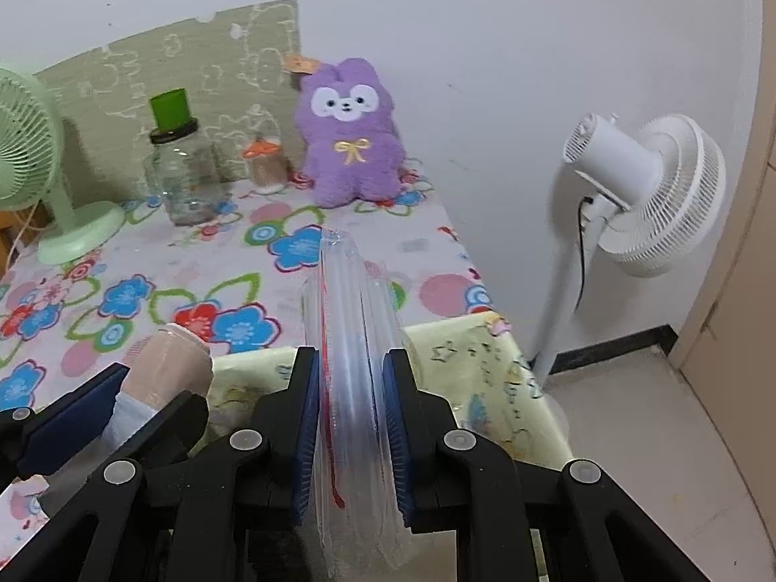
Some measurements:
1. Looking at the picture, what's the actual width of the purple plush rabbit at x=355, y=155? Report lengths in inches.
Around 4.7in.
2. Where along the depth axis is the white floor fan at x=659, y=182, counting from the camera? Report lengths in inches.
Around 19.2in.
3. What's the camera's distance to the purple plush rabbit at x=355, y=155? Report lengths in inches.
Around 20.3in.
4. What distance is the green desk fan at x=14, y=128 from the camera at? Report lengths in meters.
Around 0.362m.
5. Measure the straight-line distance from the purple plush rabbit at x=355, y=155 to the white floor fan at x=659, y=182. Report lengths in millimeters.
Around 465mm.
